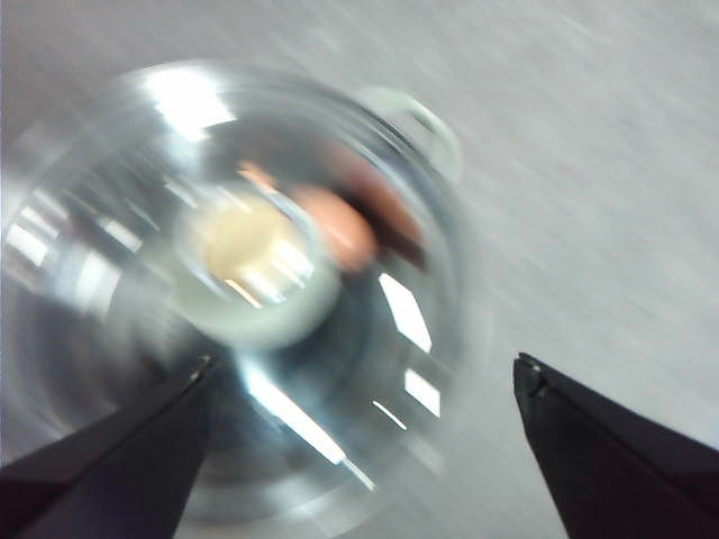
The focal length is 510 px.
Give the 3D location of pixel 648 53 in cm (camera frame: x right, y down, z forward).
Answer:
(28.8, -22.3, 52.5)

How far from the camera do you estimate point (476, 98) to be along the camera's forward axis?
0.47 m

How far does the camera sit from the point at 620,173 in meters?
0.48

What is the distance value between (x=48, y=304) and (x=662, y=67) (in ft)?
1.90

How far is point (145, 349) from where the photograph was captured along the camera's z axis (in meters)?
0.31

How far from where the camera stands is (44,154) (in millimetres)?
255

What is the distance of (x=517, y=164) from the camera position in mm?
461

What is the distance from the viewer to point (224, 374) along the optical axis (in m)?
0.32

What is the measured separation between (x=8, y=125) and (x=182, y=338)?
225mm

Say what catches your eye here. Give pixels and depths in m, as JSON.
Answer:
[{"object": "egg", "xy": [338, 225], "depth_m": 0.319}]

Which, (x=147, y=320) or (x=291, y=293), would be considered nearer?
(x=291, y=293)

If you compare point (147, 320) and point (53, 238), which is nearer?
point (53, 238)

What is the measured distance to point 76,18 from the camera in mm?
416

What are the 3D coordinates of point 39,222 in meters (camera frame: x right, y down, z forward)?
(-0.166, -0.024, 0.260)

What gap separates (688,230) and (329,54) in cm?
36.6

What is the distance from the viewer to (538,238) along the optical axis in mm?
446

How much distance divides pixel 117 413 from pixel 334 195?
23.8 centimetres

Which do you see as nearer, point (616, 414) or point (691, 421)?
point (616, 414)
